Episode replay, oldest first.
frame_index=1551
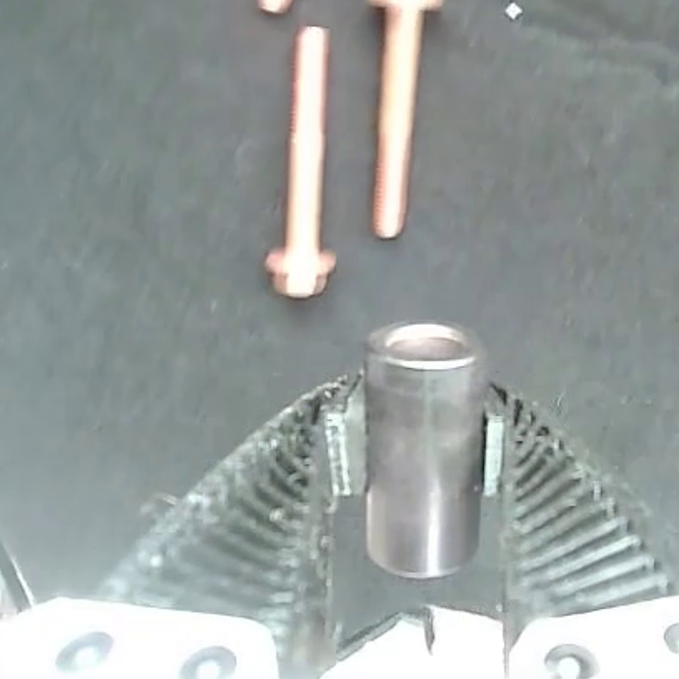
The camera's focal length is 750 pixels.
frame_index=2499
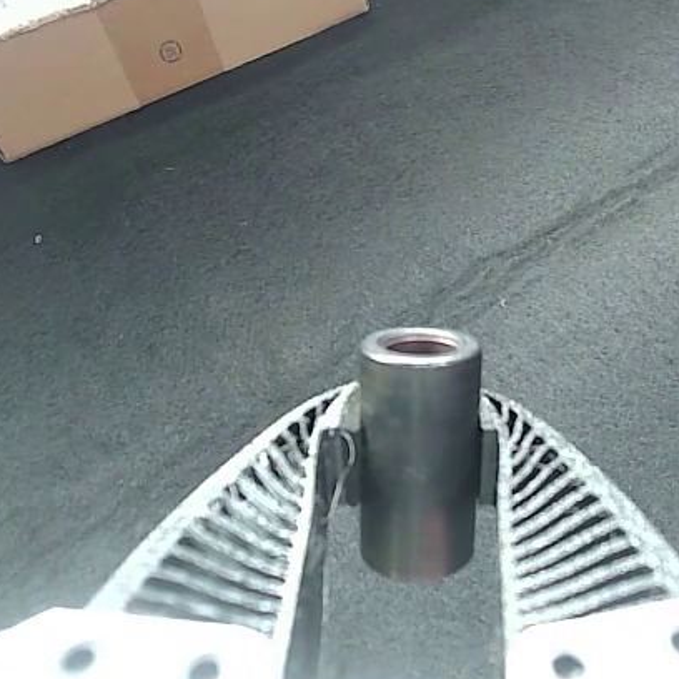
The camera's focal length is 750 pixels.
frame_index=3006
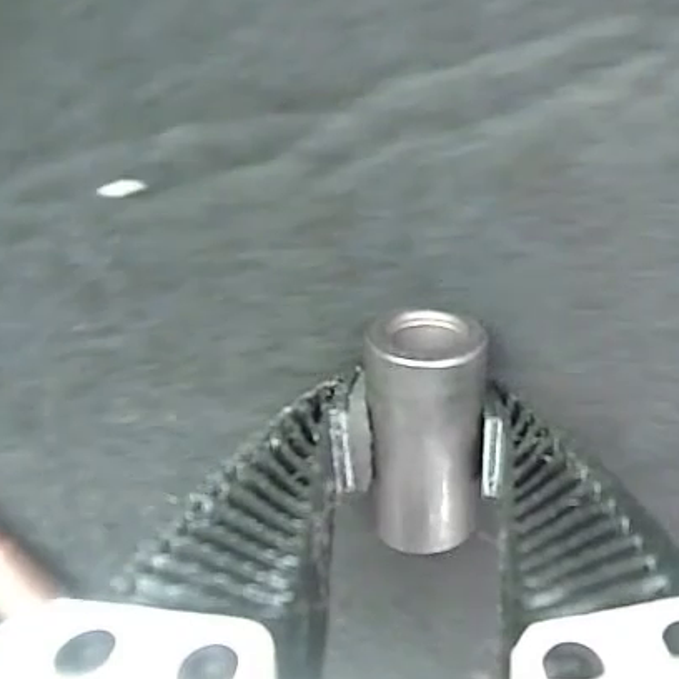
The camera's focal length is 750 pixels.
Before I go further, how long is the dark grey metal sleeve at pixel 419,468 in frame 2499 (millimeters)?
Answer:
39 millimetres.
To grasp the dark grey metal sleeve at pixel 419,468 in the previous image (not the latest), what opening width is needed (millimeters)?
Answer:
20 millimetres.
